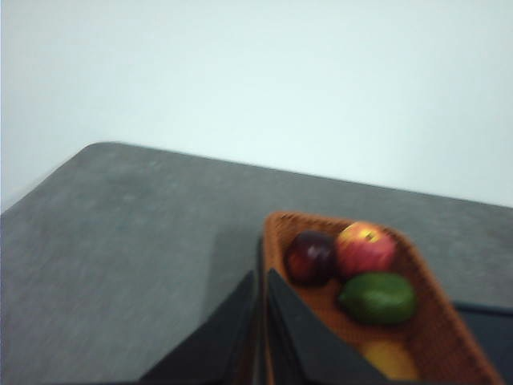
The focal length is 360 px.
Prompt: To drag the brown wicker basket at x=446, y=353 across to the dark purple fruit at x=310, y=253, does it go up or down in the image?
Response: up

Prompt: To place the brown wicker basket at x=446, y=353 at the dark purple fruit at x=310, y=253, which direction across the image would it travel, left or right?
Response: left

